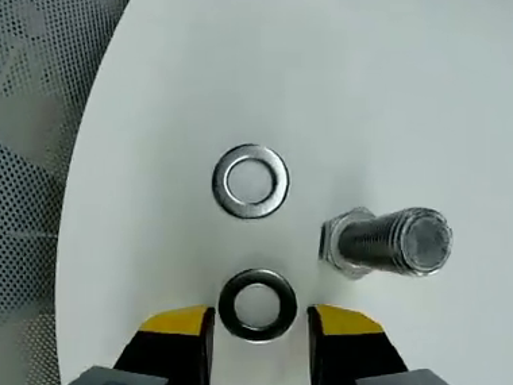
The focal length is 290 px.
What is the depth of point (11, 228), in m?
0.13
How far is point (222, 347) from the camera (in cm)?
12.1
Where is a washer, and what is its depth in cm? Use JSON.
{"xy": [238, 208], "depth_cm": 13.5}
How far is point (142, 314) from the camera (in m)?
0.12
